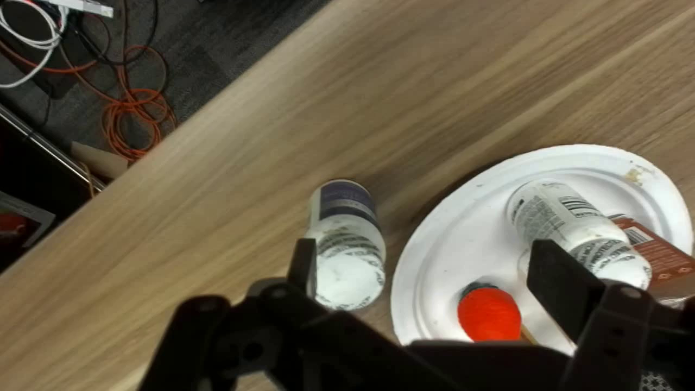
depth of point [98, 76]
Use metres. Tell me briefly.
Depth: 1.24 metres.

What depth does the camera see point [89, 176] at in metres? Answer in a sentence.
That's 1.30 metres.

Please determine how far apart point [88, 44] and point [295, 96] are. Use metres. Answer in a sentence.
My estimate is 1.28 metres.

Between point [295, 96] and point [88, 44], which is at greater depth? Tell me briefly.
Point [88, 44].

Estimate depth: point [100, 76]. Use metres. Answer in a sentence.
I'd estimate 1.24 metres.

